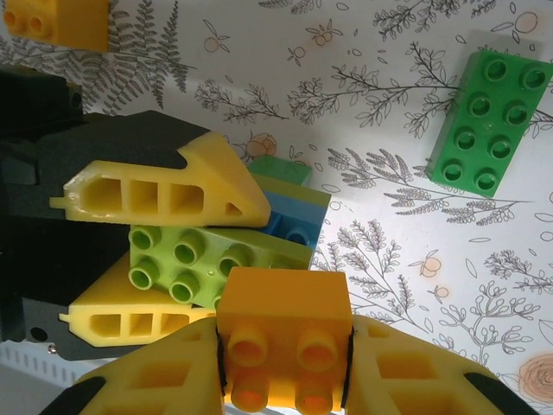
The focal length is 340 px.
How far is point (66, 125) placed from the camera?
120 millimetres

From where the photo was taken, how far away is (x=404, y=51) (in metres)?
0.173

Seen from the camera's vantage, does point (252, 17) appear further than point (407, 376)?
Yes

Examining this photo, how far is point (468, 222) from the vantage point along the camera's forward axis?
192 millimetres

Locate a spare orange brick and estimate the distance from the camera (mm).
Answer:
[56, 22], 172 mm

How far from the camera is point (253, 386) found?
0.273 feet

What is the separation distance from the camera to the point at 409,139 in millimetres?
186

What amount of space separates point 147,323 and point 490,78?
0.178 m

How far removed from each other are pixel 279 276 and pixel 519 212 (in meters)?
0.164

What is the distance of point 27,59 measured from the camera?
0.226 m

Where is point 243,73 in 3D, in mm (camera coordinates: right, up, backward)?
(-21, 78, -195)

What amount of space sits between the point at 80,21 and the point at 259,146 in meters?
0.120

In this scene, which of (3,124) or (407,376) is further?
(3,124)

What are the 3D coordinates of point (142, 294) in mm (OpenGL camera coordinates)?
(-50, -32, -123)

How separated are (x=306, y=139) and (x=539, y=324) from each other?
0.179m

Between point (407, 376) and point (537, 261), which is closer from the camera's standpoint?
point (407, 376)

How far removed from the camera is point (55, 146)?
0.301 feet

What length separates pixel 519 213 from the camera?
184 millimetres
